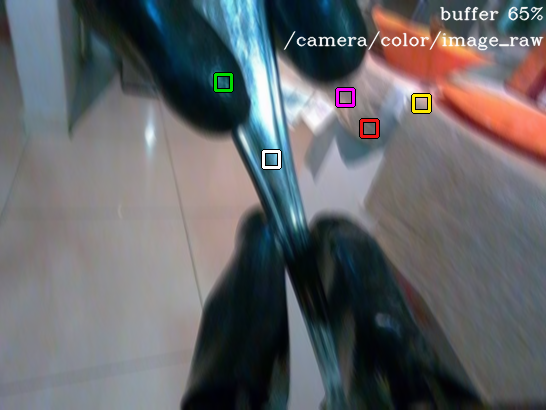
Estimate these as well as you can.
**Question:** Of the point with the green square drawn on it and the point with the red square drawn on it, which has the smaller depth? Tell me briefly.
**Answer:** The point with the green square drawn on it is closer.

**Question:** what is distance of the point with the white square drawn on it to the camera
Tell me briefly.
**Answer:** Looks like 85 mm.

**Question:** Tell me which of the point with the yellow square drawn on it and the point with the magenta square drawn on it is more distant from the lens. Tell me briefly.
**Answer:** The point with the magenta square drawn on it sits farther back.

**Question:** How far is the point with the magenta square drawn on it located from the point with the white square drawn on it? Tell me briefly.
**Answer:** Roughly 522 mm.

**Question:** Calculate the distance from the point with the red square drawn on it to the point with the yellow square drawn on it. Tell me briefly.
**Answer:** About 91 mm apart.

